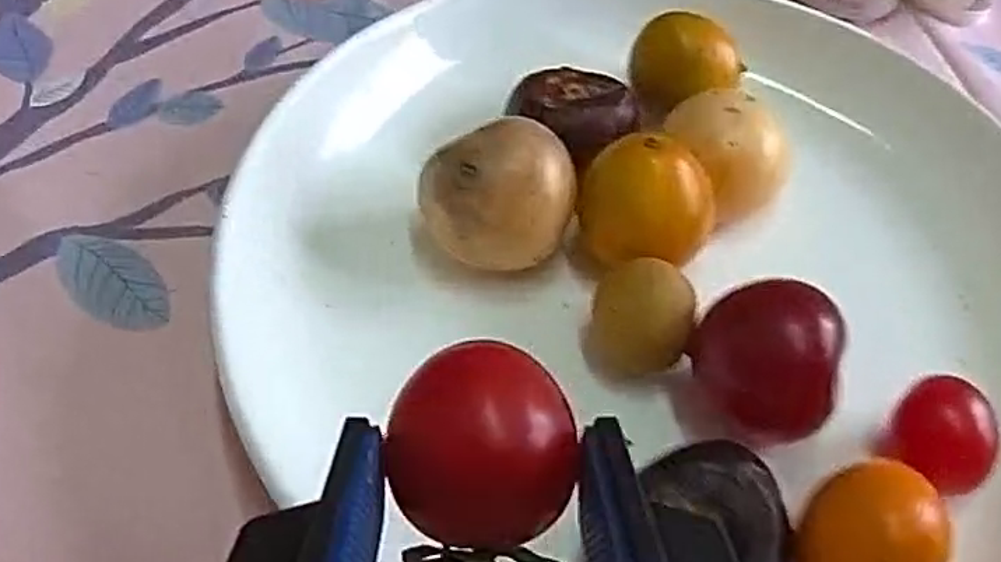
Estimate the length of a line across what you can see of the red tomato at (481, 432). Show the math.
Actual size ≈ 3.0 cm
Opposite edges: (481, 340), (481, 548)
Size in pixels = 548 − 340 = 208 px
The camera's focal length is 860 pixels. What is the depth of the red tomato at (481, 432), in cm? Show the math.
Depth = focal length × actual size / size in pixels = 860 × 3.0 / 208 = 12.4 cm
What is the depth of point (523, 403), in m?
0.118
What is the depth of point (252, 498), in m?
0.194
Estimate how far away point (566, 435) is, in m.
0.119
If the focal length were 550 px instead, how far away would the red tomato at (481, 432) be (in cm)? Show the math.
Depth = focal length × actual size / size in pixels = 550 × 3.0 / 208 = 7.9 cm
